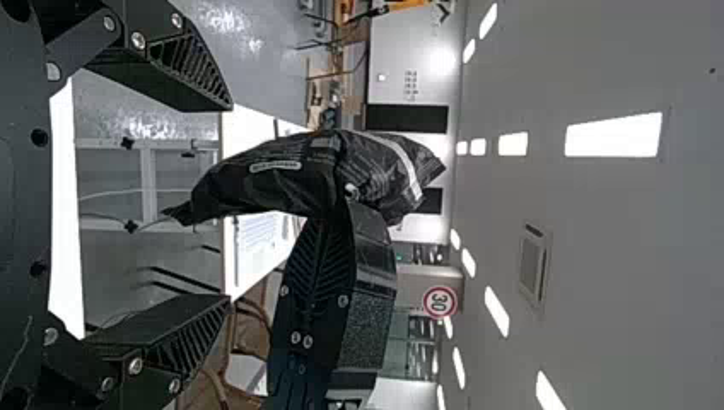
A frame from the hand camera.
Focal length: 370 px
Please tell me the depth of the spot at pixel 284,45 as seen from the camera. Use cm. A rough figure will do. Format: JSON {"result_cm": 350}
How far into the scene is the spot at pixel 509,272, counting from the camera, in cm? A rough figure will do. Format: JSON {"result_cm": 485}
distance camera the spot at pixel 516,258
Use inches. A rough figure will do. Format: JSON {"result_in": 183}
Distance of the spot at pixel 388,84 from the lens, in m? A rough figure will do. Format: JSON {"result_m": 9.78}
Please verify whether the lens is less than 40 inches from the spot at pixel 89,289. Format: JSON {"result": false}
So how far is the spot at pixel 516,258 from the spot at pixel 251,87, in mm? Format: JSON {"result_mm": 3679}
